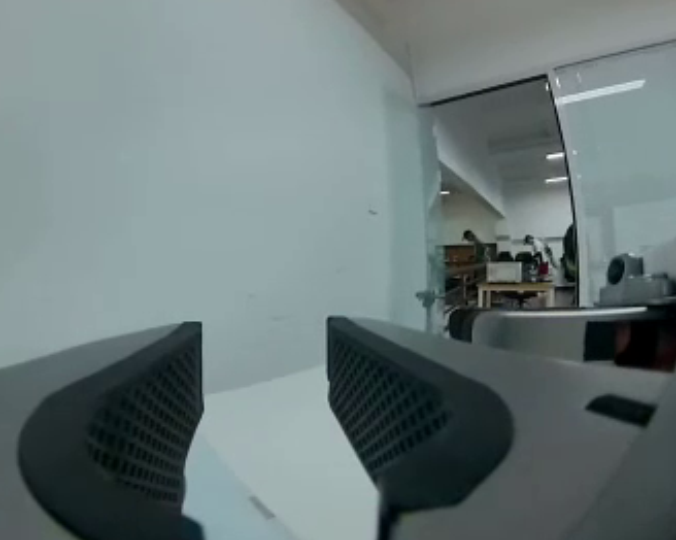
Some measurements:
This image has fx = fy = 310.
> I'm trying to figure out how much farther back the spot at (326, 203) is than the spot at (273, 225). Any idea?
(A) 22.2 centimeters
(B) 3.5 centimeters
(C) 6.5 centimeters
(D) 12.0 centimeters
A
> I'm trying to figure out how much farther back the spot at (357, 262) is than the spot at (182, 77). Any idea?
(A) 154.2 centimeters
(B) 320.0 centimeters
(C) 74.3 centimeters
(D) 35.8 centimeters
C
> I'm trying to figure out how much farther back the spot at (431, 155) is than the spot at (25, 135). Any idea?
(A) 60.6 centimeters
(B) 164.2 centimeters
(C) 99.7 centimeters
(D) 36.8 centimeters
B
> Say how far the spot at (25, 135) is from the spot at (357, 262).
(A) 124.8 centimeters
(B) 68.3 centimeters
(C) 228.2 centimeters
A
> Give me the depth of the spot at (225, 242).
(A) 21.5 centimeters
(B) 83.7 centimeters
(C) 33.8 centimeters
(D) 53.2 centimeters
B
